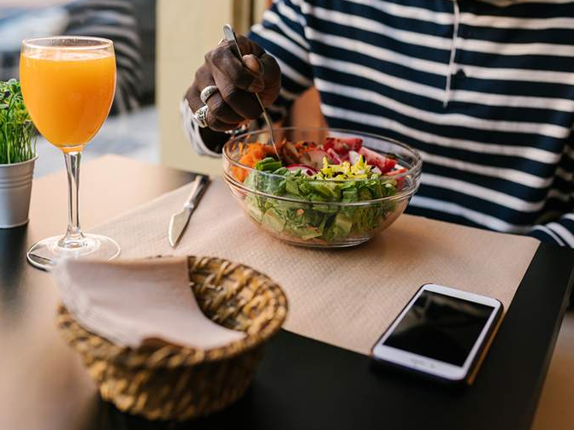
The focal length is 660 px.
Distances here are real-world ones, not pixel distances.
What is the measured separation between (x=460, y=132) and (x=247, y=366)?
1.04 metres

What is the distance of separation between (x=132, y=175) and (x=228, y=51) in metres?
0.33

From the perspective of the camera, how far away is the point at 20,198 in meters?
0.94

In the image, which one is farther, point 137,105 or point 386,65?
point 137,105

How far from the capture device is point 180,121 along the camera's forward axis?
2.27 m

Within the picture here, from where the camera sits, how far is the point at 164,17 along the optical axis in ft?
7.29

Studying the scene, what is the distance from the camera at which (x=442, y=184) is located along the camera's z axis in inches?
58.2

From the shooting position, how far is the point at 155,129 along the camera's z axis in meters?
2.42

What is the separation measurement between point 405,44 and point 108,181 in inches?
29.5

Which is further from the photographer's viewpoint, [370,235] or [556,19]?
[556,19]

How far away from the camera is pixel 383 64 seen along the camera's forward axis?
152 centimetres

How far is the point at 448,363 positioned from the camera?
0.65m

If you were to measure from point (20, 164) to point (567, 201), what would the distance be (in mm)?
1111

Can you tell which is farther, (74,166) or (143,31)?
(143,31)

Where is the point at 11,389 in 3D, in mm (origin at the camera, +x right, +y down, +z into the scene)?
(-251, 159, 591)

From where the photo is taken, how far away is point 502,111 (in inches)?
55.4

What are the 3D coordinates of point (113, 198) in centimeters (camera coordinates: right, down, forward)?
(-29, -3, 108)

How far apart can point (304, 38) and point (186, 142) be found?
838mm

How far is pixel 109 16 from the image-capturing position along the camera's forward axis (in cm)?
197

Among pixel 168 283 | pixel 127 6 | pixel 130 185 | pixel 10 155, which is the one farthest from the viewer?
pixel 127 6

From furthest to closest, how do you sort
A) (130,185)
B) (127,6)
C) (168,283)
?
(127,6), (130,185), (168,283)

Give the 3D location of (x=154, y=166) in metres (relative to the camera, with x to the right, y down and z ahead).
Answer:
(-0.25, -0.09, 1.23)

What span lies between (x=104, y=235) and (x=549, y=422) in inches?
26.7
